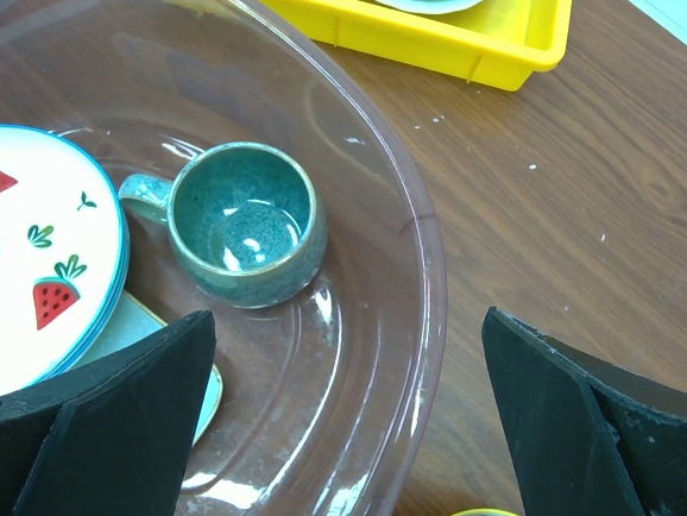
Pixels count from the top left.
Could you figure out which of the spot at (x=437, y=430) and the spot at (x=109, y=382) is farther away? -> the spot at (x=437, y=430)
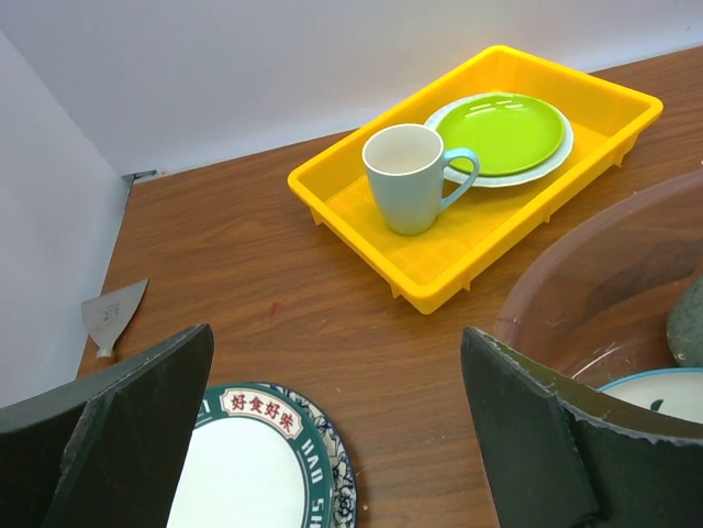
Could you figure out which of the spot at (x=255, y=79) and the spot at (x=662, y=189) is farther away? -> the spot at (x=255, y=79)
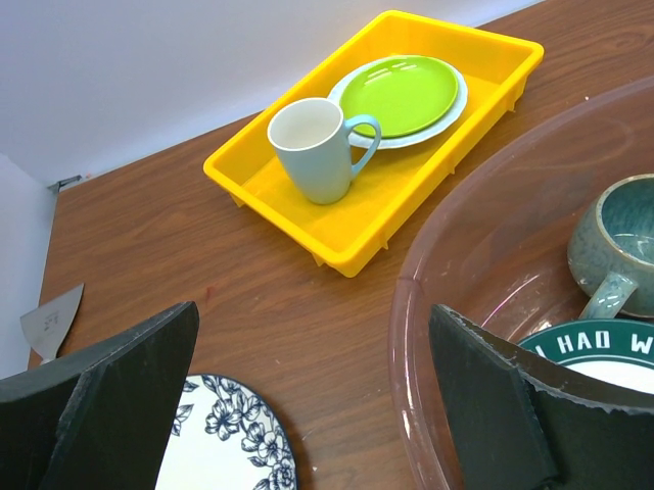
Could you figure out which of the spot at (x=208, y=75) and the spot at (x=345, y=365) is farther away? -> the spot at (x=208, y=75)
